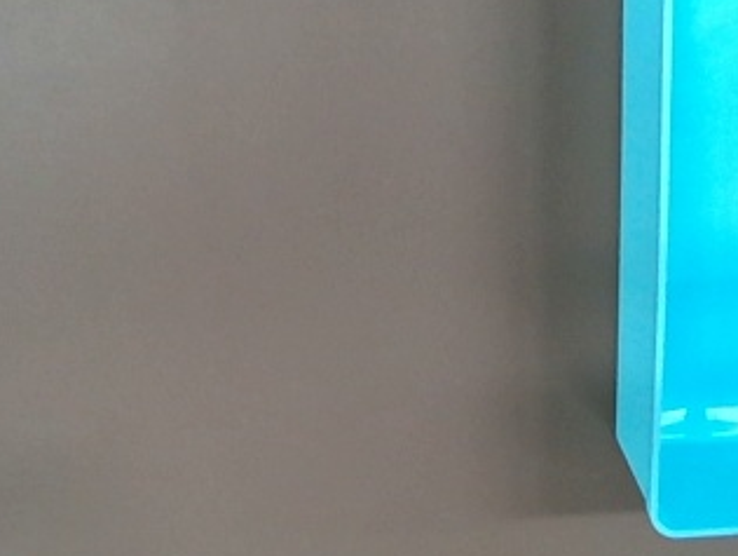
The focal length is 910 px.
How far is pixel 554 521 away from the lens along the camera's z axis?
20.46 inches

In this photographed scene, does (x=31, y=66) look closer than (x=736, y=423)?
Yes

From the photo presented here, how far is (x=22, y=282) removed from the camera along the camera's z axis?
0.49 meters

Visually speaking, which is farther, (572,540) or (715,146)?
(572,540)

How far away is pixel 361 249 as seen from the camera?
1.587 feet

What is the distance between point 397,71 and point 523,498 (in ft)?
0.81

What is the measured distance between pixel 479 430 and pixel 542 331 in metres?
0.07

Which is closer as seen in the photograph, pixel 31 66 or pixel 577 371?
pixel 31 66

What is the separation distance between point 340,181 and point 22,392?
8.42 inches

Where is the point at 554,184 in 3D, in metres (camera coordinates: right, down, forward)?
(0.096, -0.049, 0.478)

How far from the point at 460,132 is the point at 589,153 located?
0.07m

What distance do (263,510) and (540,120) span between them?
0.867 ft

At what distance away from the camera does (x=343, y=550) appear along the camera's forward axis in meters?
0.52

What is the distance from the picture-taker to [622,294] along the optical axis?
485 mm

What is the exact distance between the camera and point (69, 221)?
0.48 metres

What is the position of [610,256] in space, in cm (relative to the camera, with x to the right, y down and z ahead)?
(12.8, -1.1, 48.7)

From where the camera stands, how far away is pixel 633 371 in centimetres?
46.3

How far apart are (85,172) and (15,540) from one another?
22.1cm

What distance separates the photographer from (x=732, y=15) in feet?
1.51

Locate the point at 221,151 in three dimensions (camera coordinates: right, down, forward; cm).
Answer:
(-7.7, -6.6, 47.1)

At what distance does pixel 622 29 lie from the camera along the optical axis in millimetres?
462
